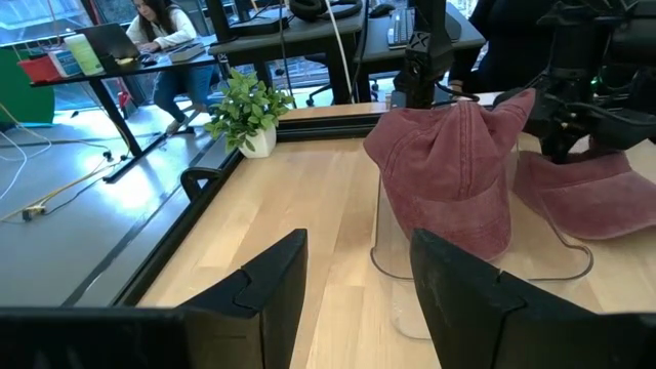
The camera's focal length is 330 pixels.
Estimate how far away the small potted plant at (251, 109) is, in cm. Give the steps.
Physical size: about 13.9 cm
Opposite edges: (231, 150), (264, 85)
Size in pixels = sqrt((264 - 231)^2 + (150 - 85)^2) = 73 px
Depth = focal length * physical size / size in pixels = 330 * 13.9 / 73 = 62.8 cm
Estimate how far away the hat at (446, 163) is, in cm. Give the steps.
Physical size: about 14.0 cm
Opposite edges: (365, 149), (504, 174)
Size in pixels = sqrt((504 - 365)^2 + (174 - 149)^2) = 141 px
Depth = focal length * physical size / size in pixels = 330 * 14.0 / 141 = 32.8 cm
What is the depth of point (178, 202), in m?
2.141
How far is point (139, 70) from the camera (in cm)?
200.2
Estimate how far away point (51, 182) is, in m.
2.681
